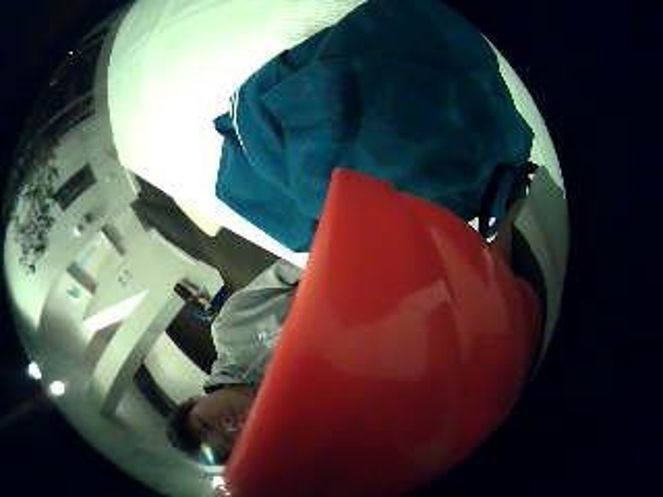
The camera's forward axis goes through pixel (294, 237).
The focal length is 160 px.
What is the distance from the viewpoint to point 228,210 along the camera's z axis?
0.936ft

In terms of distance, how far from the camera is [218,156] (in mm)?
211
